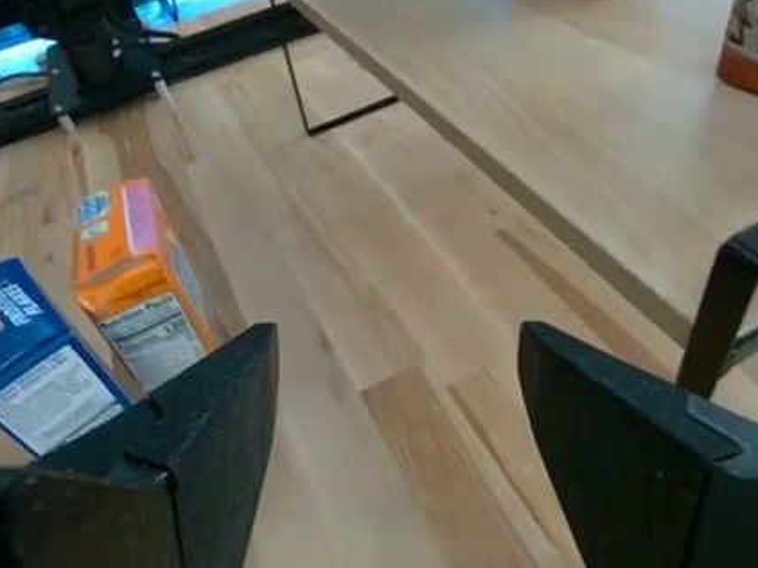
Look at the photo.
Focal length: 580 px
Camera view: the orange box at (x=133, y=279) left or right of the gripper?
Confirmed: left.
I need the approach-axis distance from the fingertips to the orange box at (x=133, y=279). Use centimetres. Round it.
That'd be 14 cm.
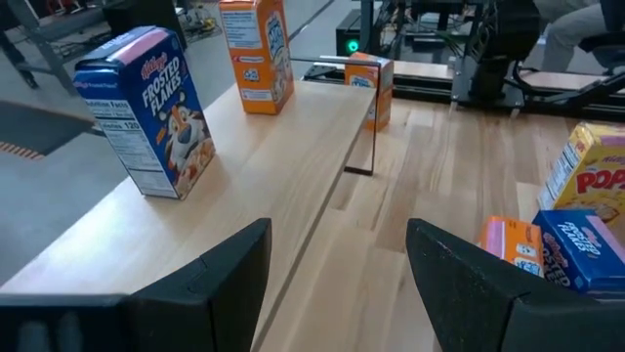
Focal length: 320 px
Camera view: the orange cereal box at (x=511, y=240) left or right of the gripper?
Confirmed: right.
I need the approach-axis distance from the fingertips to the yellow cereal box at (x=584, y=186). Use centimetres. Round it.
That'd be 24 cm.
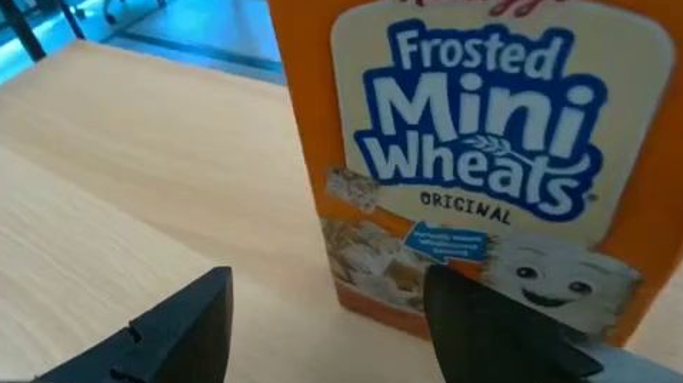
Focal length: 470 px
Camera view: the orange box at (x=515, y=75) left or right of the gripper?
Confirmed: right.
